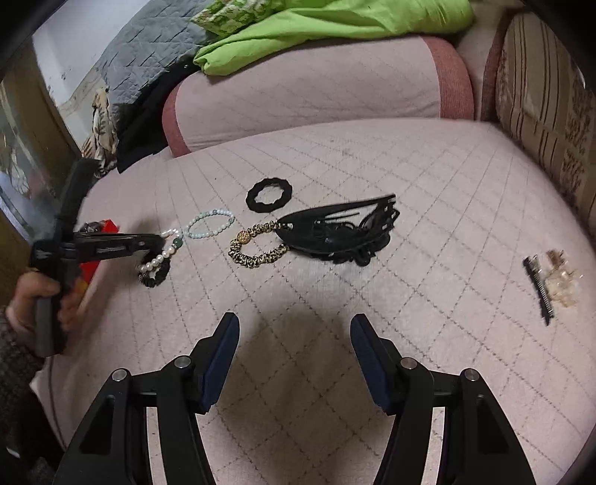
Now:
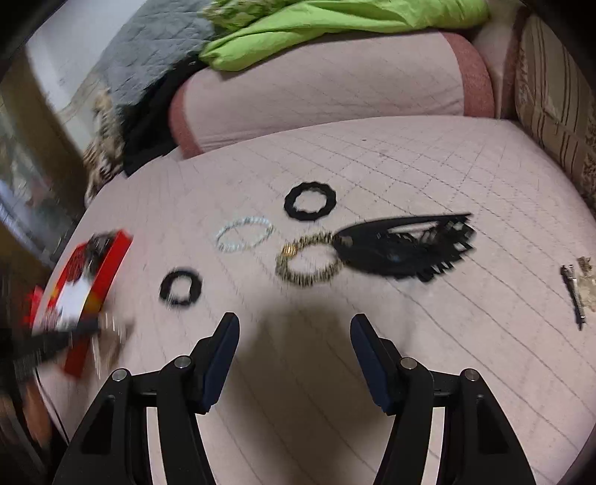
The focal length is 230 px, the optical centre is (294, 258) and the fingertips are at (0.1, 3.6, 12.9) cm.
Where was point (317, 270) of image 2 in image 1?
[264, 253]
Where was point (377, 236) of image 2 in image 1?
[316, 222]
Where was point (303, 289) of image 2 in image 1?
[249, 270]
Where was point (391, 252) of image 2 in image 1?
[328, 236]
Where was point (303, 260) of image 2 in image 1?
[254, 246]
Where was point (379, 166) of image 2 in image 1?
[339, 164]
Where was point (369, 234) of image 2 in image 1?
[309, 220]
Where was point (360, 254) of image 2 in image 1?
[299, 239]
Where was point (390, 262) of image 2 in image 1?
[325, 245]
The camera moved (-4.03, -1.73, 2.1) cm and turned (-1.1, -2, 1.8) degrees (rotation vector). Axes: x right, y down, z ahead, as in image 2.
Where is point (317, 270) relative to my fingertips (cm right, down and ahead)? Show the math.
In image 1: (264, 253)
Lens distortion: small
Without the rotation = (264, 253) rotated by (1.1, 2, -1.8) degrees = (272, 249)
Shift in x = 272 − 317 = -45 px
Pixels from centre = 272 − 294 = -22 px
Depth = (focal length × move right − pixels from centre × move ahead) / shift = (230 × (-4.03) − (-22) × 2.1) / (-45) = (-926.9 − (-46.2)) / (-45) = -880.7 / (-45) = 19.6 cm
Right of the camera = (x − centre x) × depth / focal length = (317 − 294) × 19.6 / 230 = 2.0 cm
Down from the camera = (y − centre y) × depth / focal length = (270 − 258) × 19.6 / 230 = 1.0 cm
Offset = (right, down, depth) − fingertips = (2.0, 1.0, 19.6) − (0.1, 3.6, 12.9) = (1.9, -2.6, 6.7) cm
Between the fingers? no
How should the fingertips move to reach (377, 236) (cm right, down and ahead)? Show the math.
In image 1: (316, 222)
Lens distortion: too large to triangulate
Depth ≈ 16.5 cm
Right of the camera ≈ 6.3 cm
Down from the camera ≈ -1.7 cm
Offset = (right, down, depth) − fingertips = (6.3, -1.7, 16.5) − (0.1, 3.6, 12.9) = (6.2, -5.3, 3.6) cm
Between the fingers? no
